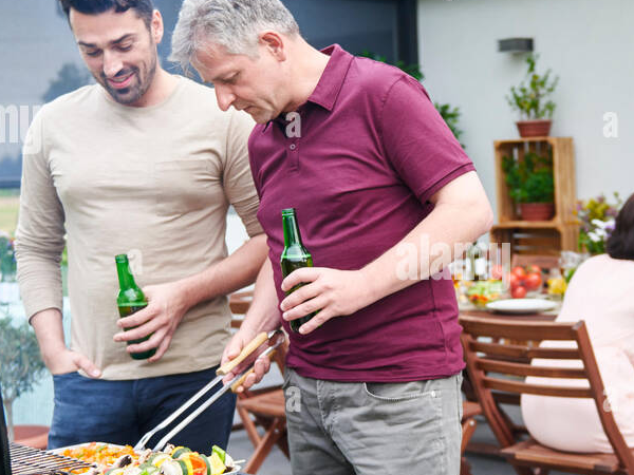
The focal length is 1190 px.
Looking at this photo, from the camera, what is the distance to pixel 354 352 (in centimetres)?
223

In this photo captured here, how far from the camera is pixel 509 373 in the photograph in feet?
13.0

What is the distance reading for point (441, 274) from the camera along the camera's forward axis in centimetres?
227

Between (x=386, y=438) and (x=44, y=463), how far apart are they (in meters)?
0.64

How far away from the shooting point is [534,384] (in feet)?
12.6

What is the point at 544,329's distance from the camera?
12.0 ft

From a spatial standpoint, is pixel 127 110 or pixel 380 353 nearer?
pixel 380 353

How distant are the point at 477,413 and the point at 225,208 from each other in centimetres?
227

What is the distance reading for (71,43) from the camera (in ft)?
24.9

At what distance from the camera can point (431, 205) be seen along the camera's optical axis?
2254 mm

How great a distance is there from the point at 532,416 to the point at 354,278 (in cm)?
202

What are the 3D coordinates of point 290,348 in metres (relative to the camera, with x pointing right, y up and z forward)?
(-0.05, -0.22, 2.40)

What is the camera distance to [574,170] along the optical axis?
818 cm

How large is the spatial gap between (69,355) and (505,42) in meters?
6.13

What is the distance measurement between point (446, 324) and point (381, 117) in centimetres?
41

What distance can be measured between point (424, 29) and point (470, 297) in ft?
14.7

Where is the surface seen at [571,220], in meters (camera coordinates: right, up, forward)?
(1.75, 0.12, 8.08)

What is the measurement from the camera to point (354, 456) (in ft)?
7.34

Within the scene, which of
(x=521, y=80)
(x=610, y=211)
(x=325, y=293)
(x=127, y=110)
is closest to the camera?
(x=325, y=293)

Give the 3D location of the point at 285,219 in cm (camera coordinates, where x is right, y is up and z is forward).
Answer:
(-6, 3, 232)

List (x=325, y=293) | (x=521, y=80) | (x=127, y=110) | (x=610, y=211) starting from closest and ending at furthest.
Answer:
(x=325, y=293), (x=127, y=110), (x=610, y=211), (x=521, y=80)

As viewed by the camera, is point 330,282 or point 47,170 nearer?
point 330,282

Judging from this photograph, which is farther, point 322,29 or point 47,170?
point 322,29
